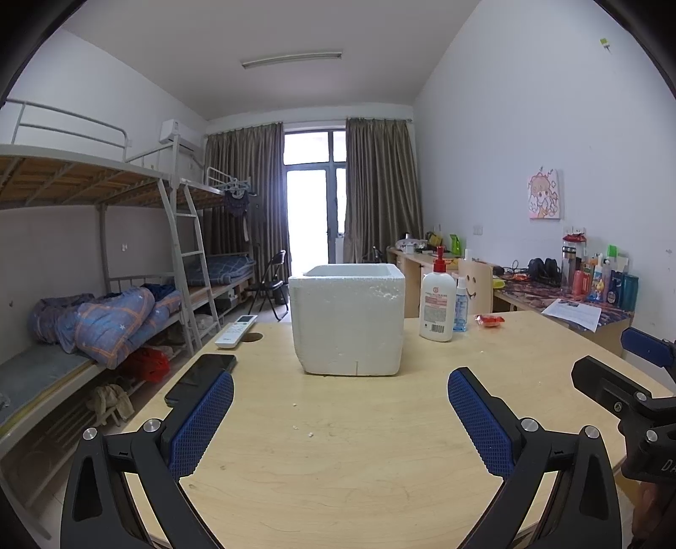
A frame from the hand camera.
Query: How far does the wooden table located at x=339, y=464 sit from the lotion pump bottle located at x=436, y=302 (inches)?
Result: They're about 14.6 inches apart.
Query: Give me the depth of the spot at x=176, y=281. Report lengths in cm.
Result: I'd estimate 167.3 centimetres.
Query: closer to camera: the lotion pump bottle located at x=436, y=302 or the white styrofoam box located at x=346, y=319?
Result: The white styrofoam box, I think.
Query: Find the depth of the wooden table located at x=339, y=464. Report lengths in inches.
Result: About 9.0 inches.
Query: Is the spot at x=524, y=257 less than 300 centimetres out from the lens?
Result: Yes
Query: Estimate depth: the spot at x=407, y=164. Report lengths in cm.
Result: Roughly 341.4 centimetres.
